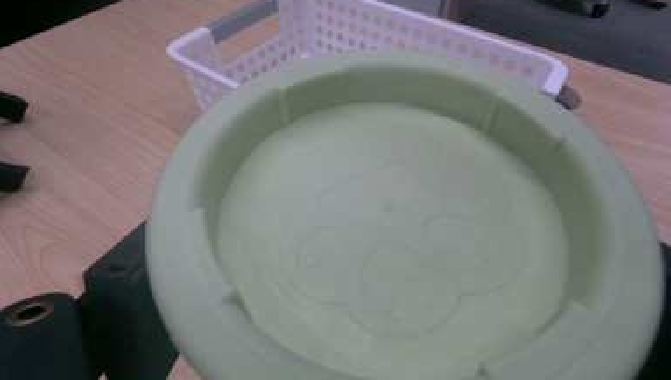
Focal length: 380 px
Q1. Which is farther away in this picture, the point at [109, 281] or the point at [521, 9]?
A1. The point at [521, 9].

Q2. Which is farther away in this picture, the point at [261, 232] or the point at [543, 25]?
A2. The point at [543, 25].

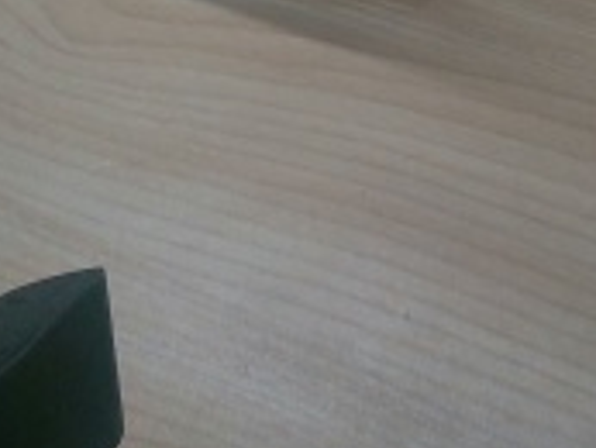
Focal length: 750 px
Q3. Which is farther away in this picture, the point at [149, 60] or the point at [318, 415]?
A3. The point at [149, 60].

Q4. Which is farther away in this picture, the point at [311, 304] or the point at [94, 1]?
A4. The point at [94, 1].

